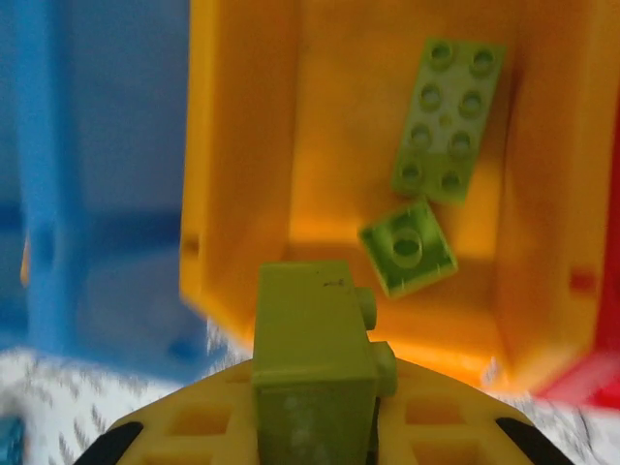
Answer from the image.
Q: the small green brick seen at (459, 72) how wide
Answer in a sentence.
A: I'd say 30 millimetres.
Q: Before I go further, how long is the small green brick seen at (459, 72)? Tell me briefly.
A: around 63 millimetres
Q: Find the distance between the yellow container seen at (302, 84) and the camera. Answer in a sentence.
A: I'd say 185 millimetres.
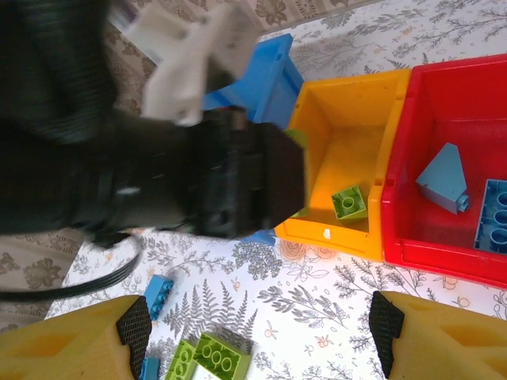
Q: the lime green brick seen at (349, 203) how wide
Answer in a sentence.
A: I'd say 32 millimetres.
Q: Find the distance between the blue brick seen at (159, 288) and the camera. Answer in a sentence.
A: I'd say 427 millimetres.
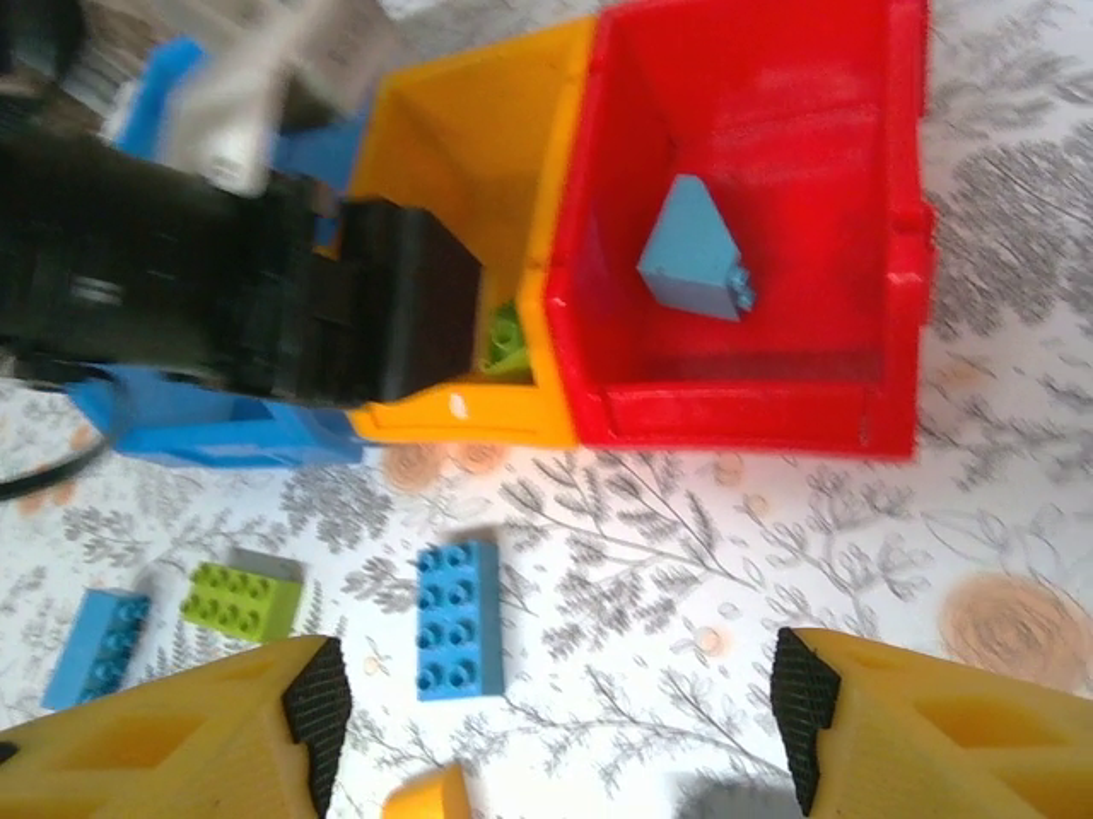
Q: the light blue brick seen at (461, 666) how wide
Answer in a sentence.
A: I'd say 34 millimetres.
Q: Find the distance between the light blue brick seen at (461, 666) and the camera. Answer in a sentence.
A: I'd say 267 millimetres.
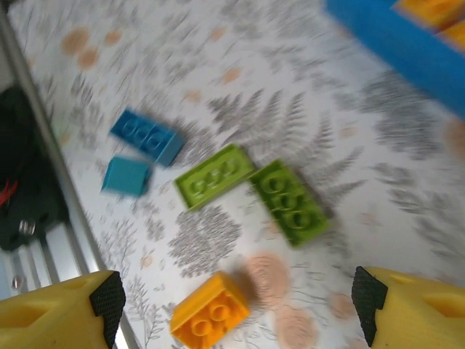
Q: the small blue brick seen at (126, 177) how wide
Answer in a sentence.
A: I'd say 37 millimetres.
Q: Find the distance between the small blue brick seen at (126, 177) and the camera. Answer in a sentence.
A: I'd say 250 millimetres.
